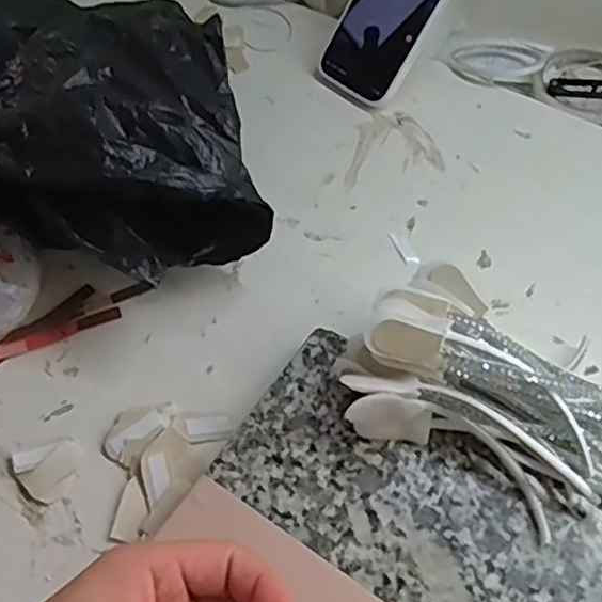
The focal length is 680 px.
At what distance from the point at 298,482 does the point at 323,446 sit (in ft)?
0.09

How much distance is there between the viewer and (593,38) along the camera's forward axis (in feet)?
2.16

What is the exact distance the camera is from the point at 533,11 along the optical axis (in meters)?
0.68

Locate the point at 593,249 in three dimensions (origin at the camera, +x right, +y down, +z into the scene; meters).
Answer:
(0.219, -0.039, 0.521)

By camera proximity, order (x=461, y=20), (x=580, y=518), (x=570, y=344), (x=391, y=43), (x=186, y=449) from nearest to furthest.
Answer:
1. (x=580, y=518)
2. (x=186, y=449)
3. (x=570, y=344)
4. (x=391, y=43)
5. (x=461, y=20)

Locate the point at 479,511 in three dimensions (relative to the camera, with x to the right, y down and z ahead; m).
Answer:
(0.097, 0.114, 0.385)

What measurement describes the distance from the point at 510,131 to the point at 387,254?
0.18 m

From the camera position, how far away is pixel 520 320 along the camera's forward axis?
48.3 centimetres

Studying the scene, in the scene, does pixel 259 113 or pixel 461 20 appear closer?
pixel 259 113

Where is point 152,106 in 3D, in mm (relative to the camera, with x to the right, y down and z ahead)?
(-93, -122, 418)

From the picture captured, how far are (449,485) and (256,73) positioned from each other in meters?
0.42

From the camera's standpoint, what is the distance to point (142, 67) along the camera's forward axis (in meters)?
0.44

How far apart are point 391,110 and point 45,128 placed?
0.32 metres

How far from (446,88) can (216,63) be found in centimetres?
25.1

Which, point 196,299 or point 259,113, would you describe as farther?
point 259,113

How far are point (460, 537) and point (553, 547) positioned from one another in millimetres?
48

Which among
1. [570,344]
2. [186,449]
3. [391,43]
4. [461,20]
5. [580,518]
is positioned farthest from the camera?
[461,20]

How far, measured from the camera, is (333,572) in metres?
0.36

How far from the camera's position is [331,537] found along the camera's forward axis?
377 mm

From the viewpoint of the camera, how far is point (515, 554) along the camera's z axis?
1.226 ft

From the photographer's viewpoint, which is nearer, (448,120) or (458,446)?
(458,446)

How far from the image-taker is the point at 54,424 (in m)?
0.43

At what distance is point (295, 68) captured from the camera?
631mm
